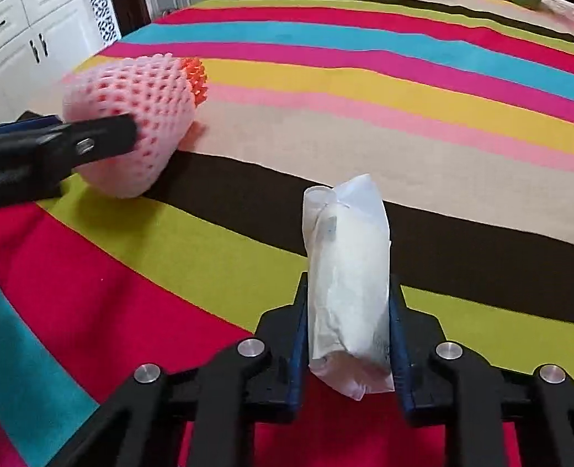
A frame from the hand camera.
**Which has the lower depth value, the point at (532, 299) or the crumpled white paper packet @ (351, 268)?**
the crumpled white paper packet @ (351, 268)

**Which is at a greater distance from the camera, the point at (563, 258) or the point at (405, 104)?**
the point at (405, 104)

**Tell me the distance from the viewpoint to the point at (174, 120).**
about 18.5 cm

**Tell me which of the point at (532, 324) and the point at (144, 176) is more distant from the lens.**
the point at (144, 176)

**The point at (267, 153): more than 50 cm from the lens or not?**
no

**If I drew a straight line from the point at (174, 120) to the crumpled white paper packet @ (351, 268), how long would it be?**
about 14.3 cm

